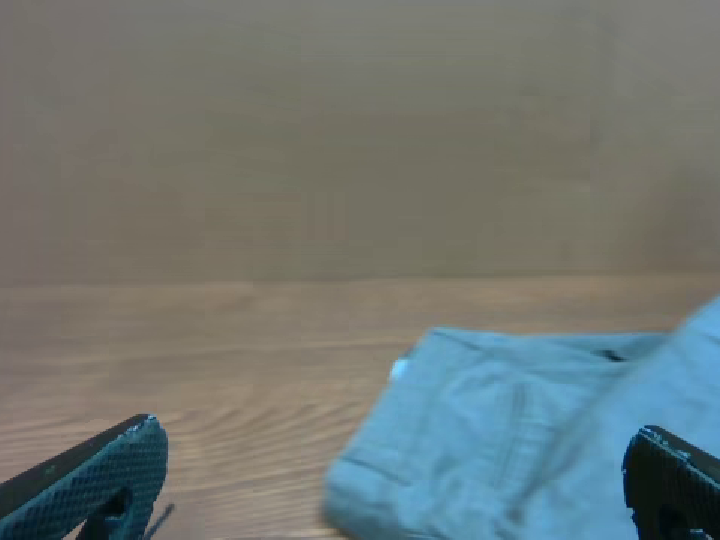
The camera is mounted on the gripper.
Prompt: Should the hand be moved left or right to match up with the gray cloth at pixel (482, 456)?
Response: right

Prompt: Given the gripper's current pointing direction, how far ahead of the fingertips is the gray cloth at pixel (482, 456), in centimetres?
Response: 16

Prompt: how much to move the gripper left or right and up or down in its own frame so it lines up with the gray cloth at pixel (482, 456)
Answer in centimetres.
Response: right by 6, down by 18

